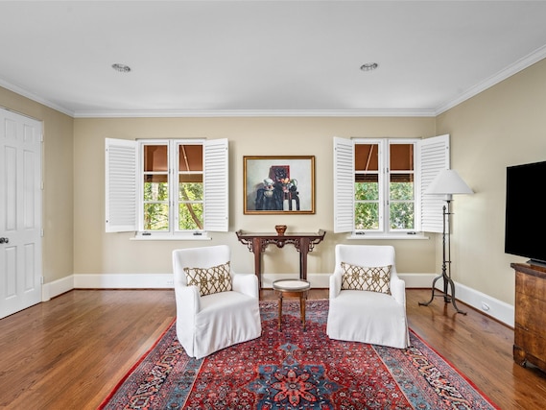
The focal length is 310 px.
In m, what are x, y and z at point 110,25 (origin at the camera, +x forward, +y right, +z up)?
(2.47, -1.27, 1.40)

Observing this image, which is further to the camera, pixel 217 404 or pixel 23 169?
pixel 23 169

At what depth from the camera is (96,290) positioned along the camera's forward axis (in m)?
4.65

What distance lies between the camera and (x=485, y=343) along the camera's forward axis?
113 inches

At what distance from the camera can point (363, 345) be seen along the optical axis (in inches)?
110

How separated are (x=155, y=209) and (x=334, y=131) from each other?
9.61 ft

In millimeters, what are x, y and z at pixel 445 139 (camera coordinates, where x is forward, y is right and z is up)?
(4298, 2365, 893)

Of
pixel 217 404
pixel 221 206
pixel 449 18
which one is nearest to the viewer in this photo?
pixel 217 404

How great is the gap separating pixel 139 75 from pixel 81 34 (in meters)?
0.84

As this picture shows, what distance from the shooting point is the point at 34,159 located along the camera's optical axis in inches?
158

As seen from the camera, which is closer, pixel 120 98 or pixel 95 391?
pixel 95 391

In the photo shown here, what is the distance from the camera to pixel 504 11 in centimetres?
229

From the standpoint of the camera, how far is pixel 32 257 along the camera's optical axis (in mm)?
3985

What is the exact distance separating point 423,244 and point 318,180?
72.3 inches

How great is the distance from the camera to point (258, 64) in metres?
3.16

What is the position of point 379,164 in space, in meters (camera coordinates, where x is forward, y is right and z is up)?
(4.76, 1.61, 0.61)

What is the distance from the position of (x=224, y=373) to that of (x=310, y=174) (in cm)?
302

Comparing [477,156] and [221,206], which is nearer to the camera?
[477,156]

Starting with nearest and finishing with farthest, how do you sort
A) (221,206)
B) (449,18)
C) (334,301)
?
(449,18), (334,301), (221,206)

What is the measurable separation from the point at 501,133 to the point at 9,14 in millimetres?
4574

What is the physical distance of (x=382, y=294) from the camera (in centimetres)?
304

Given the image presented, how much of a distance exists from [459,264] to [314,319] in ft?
6.96

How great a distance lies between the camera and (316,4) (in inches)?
86.9
